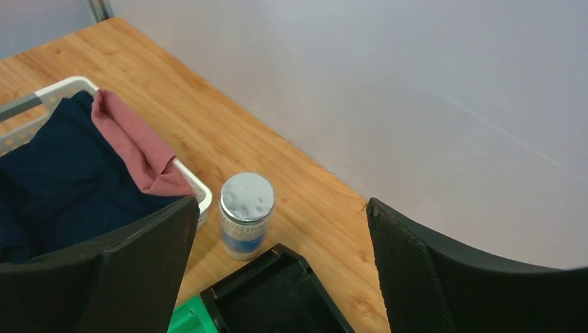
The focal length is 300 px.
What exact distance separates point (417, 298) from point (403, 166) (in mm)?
352

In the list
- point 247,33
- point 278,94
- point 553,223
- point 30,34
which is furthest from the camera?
point 30,34

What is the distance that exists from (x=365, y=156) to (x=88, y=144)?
389mm

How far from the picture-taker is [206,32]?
50.0 cm

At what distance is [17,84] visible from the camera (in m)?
0.511

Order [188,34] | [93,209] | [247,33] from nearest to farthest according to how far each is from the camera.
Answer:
1. [93,209]
2. [247,33]
3. [188,34]

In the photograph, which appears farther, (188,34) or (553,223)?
(188,34)

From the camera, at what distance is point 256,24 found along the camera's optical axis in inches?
16.59

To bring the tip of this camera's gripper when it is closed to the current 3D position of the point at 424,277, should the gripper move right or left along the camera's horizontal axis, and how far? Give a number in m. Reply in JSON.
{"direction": "right", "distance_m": 0.042}

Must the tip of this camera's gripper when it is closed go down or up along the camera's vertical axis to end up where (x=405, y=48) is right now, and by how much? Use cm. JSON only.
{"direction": "up", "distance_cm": 14.2}

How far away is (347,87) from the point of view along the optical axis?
391mm

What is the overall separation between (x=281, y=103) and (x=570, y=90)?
353mm

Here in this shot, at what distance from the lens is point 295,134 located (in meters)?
0.523

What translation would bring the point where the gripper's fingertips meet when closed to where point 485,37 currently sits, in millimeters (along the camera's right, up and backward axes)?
(179, 133, -115)

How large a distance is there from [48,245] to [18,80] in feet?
1.173

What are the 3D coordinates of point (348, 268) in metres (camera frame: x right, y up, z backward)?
(0.084, -0.153, -0.439)

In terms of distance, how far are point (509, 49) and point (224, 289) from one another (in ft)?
1.259

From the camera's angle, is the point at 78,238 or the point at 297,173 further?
the point at 297,173

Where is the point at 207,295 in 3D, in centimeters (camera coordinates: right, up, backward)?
(-9.8, -15.4, -34.9)

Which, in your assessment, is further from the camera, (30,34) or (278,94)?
(30,34)

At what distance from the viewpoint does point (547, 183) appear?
0.307 meters

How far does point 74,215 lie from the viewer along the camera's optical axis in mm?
364

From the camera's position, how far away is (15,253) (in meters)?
0.307

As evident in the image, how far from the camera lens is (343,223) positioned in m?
0.476

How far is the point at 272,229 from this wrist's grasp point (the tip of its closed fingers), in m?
0.313

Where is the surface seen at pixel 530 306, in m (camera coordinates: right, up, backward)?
(0.039, -0.023, -0.048)
